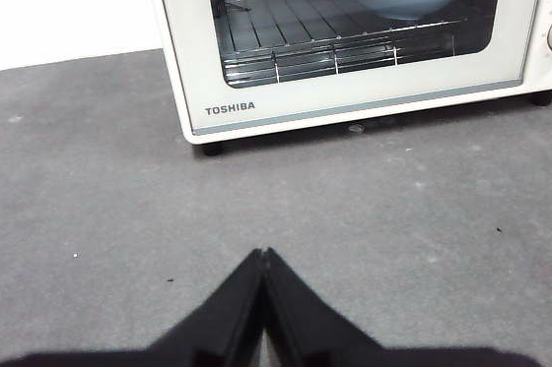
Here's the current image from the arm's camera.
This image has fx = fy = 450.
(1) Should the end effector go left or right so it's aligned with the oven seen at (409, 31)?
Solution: Confirmed: right.
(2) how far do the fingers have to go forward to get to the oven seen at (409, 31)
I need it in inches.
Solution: That'd be 10.6 inches.
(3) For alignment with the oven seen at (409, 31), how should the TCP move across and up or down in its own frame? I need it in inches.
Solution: Go 4.6 inches right and 2.0 inches up.
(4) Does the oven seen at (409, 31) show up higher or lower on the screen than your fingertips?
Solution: The oven seen at (409, 31) is higher in the picture.
